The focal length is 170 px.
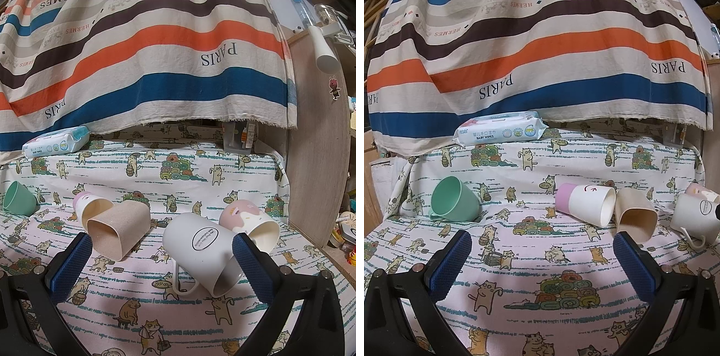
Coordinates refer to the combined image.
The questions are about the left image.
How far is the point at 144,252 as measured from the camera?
263mm

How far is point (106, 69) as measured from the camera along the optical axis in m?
0.350

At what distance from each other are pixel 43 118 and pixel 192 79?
0.490 m

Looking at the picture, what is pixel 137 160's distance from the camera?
1.251ft

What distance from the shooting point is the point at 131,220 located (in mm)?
261

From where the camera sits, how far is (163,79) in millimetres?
319

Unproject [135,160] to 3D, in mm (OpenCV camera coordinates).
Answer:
(-97, -41, 381)

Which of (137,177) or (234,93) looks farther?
(137,177)

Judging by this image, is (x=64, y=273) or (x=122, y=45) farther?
(x=122, y=45)

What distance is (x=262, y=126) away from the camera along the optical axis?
478 mm

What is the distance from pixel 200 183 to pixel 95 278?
1.007 feet

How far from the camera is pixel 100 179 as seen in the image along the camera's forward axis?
383 millimetres

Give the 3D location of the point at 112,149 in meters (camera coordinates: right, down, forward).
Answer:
(-0.166, -0.074, 0.407)

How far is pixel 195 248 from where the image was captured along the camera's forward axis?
0.608 feet

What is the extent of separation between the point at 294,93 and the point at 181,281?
0.467 metres

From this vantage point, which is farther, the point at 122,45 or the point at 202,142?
the point at 202,142

